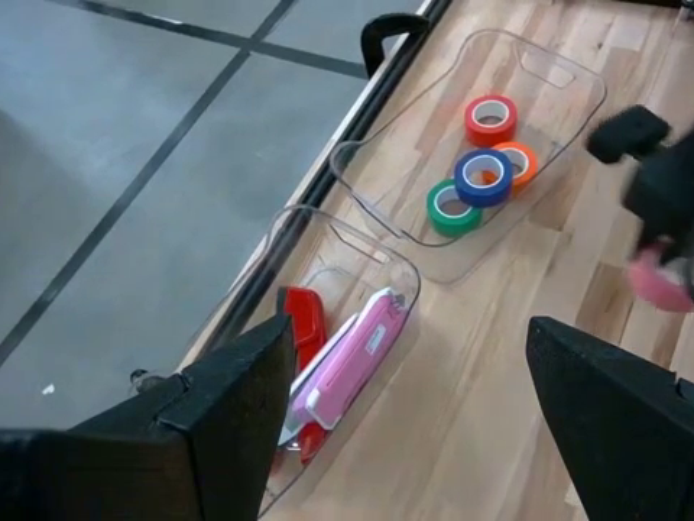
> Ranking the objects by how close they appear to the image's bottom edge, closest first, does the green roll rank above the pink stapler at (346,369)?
no
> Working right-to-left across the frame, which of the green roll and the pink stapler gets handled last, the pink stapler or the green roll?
the pink stapler
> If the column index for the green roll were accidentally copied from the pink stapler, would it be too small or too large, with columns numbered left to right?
too small
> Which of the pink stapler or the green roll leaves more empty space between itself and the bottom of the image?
the green roll
